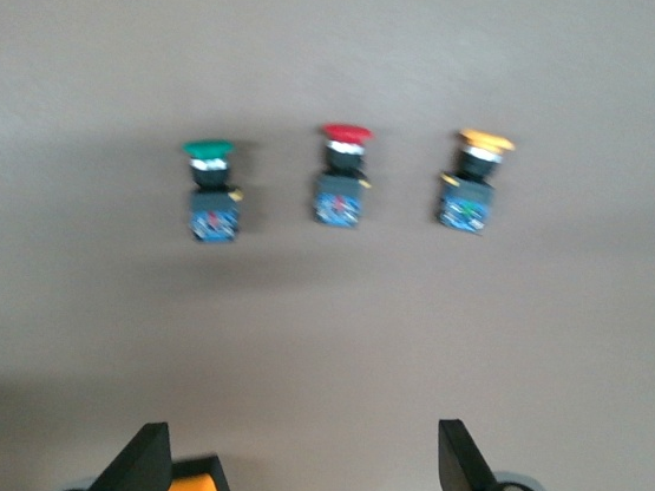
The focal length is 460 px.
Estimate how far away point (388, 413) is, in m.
0.460
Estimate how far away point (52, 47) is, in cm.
34.2
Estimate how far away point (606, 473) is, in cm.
49.7
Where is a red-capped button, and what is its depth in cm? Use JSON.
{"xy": [338, 131], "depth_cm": 34.4}
